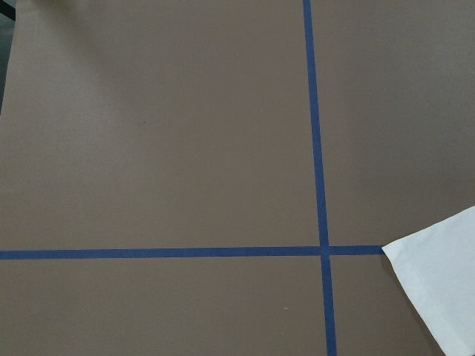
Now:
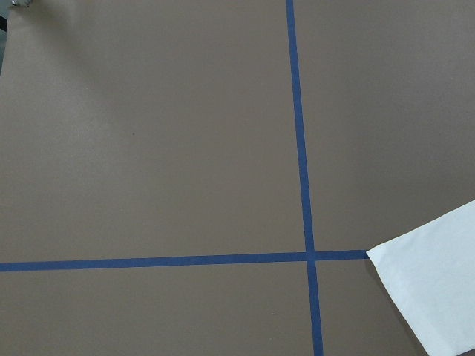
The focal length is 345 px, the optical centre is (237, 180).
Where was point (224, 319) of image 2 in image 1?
[235, 313]
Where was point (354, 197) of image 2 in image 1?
[370, 191]
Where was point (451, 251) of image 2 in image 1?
[469, 248]
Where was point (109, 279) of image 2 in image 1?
[118, 270]
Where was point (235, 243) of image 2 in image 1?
[248, 236]
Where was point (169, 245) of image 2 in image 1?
[180, 236]
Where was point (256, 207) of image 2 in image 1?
[269, 199]
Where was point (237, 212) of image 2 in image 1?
[249, 204]
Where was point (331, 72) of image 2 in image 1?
[348, 63]
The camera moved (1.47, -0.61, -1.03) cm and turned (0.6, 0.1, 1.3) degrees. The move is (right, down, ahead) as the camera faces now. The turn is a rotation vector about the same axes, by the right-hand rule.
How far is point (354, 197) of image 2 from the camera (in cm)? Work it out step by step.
Same point in image 1: (370, 191)
Lens distortion: small
With the camera's turn undone = (370, 191) rotated by (-0.6, -0.1, -1.3) degrees = (370, 192)
Disparity in x = 370 - 354 = 16 px
Pixels from centre = 370 - 237 = 133 px
Depth = (focal length × move right - pixels from centre × move ahead) / disparity = (345 × 1.47 - 133 × (-1.03)) / 16 = (507.15 - (-136.99)) / 16 = 644.14 / 16 = 40.3 cm
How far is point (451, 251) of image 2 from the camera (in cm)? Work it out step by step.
Same point in image 1: (469, 248)
Lens distortion: small
With the camera's turn undone = (469, 248) rotated by (-0.6, -0.1, -1.3) degrees = (470, 246)
Disparity in x = 470 - 451 = 19 px
Pixels from centre = 470 - 237 = 233 px
Depth = (focal length × move right - pixels from centre × move ahead) / disparity = (345 × 1.47 - 233 × (-1.03)) / 19 = (507.15 - (-239.99)) / 19 = 747.14 / 19 = 39.3 cm
